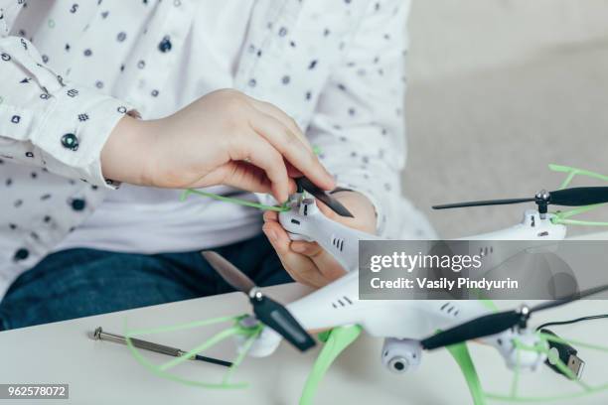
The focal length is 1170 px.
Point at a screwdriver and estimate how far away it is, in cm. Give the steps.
Pixel: (155, 347)
Edge pixels: (93, 333), (231, 365)
Apparent size = √((231 − 93)² + (365 − 333)²) = 142 px
True size ≈ 10.7 cm
Distance from the camera = focal length × true size ÷ apparent size = 1170 × 10.7 ÷ 142 = 88.2 cm
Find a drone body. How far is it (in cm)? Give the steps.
Pixel: (392, 312)
Edge pixels: (291, 303), (532, 336)
Apparent size = √((532 − 291)² + (336 − 303)²) = 243 px
True size ≈ 16.3 cm
Distance from the camera = focal length × true size ÷ apparent size = 1170 × 16.3 ÷ 243 = 78.5 cm
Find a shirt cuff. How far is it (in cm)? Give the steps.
Pixel: (77, 133)
Edge pixels: (65, 176), (91, 89)
Apparent size = √((91 − 65)² + (176 − 89)²) = 91 px
True size ≈ 6.9 cm
Distance from the camera = focal length × true size ÷ apparent size = 1170 × 6.9 ÷ 91 = 88.7 cm
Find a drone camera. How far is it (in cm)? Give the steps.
Pixel: (400, 354)
Edge pixels: (381, 354), (420, 354)
Apparent size = 420 − 381 = 39 px
True size ≈ 2.6 cm
Distance from the camera = focal length × true size ÷ apparent size = 1170 × 2.6 ÷ 39 = 78.0 cm
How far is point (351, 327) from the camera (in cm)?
78.8
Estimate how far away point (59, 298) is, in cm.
108.8
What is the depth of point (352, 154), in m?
1.155
